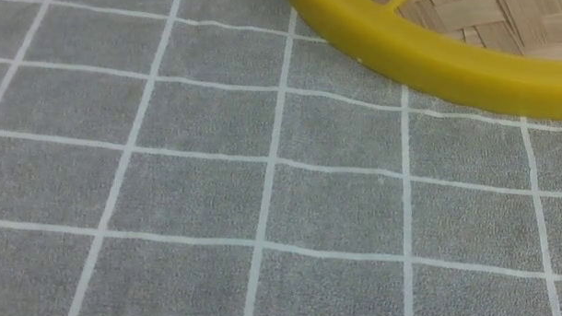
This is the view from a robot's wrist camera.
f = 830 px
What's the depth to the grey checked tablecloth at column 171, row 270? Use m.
around 0.258 meters
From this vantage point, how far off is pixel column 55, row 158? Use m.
around 0.289 meters
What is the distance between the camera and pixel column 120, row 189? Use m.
around 0.281 meters
